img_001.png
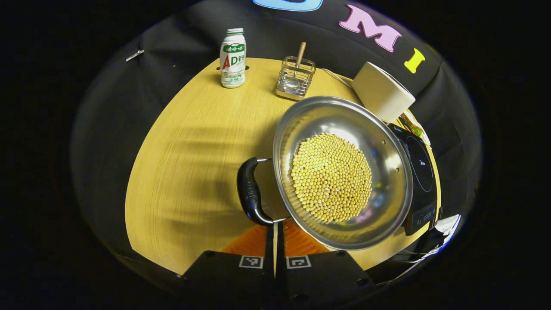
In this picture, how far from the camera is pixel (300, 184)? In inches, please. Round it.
8
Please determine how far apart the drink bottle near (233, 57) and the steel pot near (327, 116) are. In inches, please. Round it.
10
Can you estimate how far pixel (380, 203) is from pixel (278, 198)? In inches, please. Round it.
8
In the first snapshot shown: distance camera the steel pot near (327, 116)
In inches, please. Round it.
10
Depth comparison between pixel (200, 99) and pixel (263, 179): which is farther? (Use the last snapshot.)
pixel (200, 99)
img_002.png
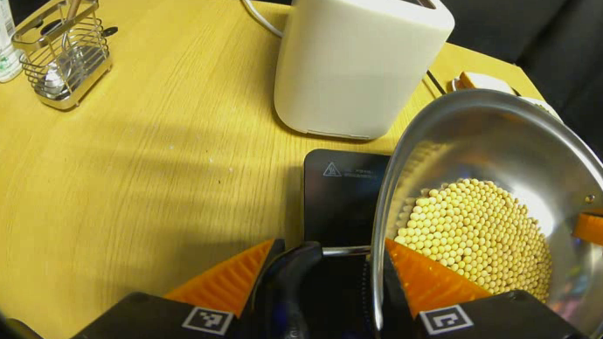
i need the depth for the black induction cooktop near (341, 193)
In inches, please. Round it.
8
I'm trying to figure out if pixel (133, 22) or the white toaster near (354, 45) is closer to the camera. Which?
white toaster near (354, 45)
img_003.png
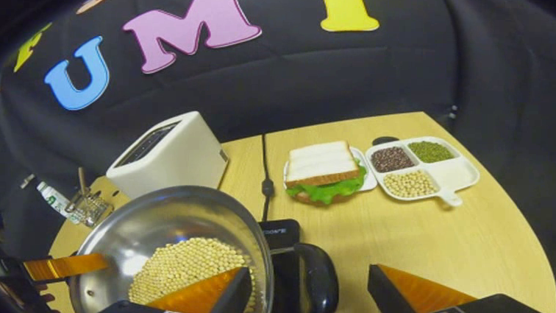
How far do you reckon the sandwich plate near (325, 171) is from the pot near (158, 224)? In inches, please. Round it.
8
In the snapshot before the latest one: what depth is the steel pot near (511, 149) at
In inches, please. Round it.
8
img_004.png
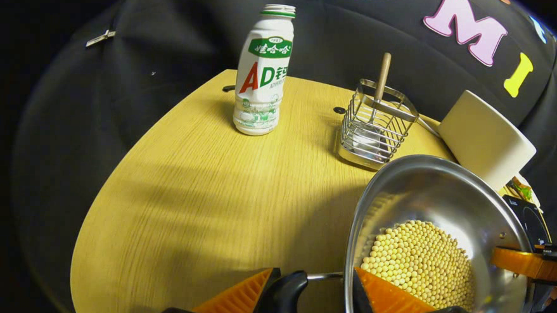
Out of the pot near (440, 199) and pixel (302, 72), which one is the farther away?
pixel (302, 72)
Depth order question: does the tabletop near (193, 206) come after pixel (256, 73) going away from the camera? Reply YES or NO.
NO.
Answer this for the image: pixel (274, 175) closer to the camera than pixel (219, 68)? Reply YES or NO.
YES.
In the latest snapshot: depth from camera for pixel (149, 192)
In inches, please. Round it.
7
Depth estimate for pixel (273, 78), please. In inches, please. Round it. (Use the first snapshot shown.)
14
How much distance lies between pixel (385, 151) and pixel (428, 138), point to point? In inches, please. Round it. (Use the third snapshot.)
4
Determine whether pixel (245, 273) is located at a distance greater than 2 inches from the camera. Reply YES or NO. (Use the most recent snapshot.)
YES.
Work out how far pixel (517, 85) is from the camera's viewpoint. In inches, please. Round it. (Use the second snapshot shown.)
16
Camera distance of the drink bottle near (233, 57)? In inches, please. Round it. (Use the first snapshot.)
8
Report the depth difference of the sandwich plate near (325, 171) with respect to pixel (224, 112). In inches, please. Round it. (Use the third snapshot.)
-17
